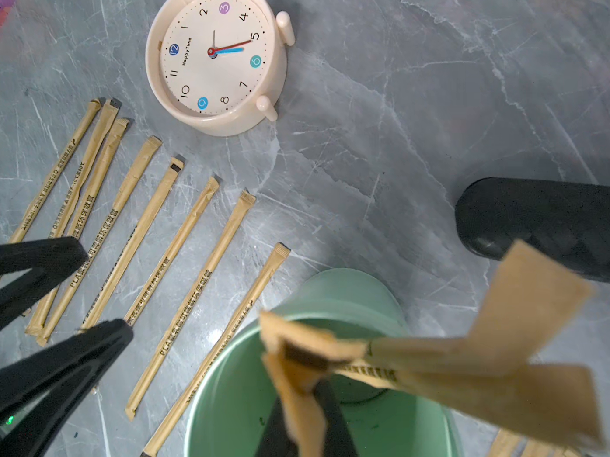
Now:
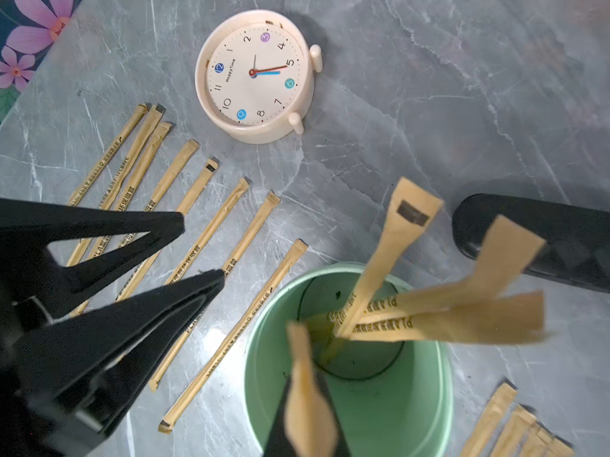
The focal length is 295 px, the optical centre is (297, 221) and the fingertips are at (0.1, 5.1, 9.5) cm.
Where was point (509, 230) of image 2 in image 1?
[535, 266]
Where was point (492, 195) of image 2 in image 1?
[502, 179]
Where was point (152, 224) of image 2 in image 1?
[31, 259]
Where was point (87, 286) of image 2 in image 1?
out of view
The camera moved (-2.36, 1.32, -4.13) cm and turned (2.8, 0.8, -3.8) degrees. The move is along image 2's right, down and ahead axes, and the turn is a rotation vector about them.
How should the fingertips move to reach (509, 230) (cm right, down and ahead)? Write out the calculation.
Match in image 1: (535, 266)
Lens distortion: small
With the camera's turn undone = (535, 266) rotated by (-2.8, -0.8, 3.8) degrees = (527, 296)
Parallax in y = 296 − 230 = 66 px
Pixels from centre = 296 − 221 = 75 px
Depth = (focal length × move down − pixels from centre × move ahead) ÷ parallax = (295 × 1.32 − 75 × (-4.13)) ÷ 66 = (389.4 − (-309.75)) ÷ 66 = 699.15 ÷ 66 = 10.6 cm
Right of the camera = (x − centre x) × depth ÷ focal length = (509 − 297) × 10.6 ÷ 295 = 7.6 cm
Down from the camera = (y − centre y) × depth ÷ focal length = (230 − 221) × 10.6 ÷ 295 = 0.3 cm
Offset = (right, down, depth) − fingertips = (7.6, 0.3, 10.6) − (0.1, 5.1, 9.5) = (7.5, -4.8, 1.1) cm
Between the fingers? no
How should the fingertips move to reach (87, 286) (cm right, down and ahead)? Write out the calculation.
Match in image 1: out of view, so can't triangulate
Estimated depth ≈ 15.0 cm
Right of the camera ≈ -10.7 cm
Down from the camera ≈ 3.1 cm
Offset = (right, down, depth) − fingertips = (-10.7, 3.1, 15.0) − (0.1, 5.1, 9.5) = (-10.8, -2.0, 5.5) cm
Between the fingers? no
